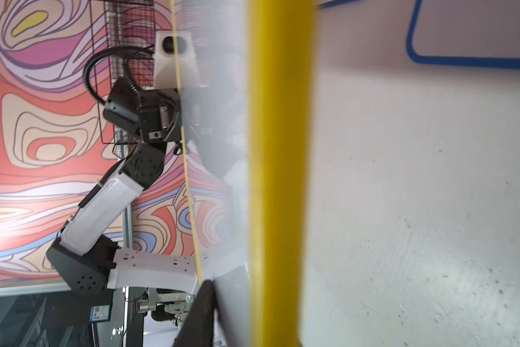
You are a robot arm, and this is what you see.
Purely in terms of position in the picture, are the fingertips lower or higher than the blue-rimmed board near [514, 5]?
Lower.
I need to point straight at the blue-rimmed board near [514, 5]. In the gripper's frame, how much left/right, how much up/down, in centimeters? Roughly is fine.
17 centimeters right, 9 centimeters up.
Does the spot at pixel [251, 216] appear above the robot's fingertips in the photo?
Yes.
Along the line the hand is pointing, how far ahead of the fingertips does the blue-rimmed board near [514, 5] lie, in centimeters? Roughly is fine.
Approx. 12 centimeters.
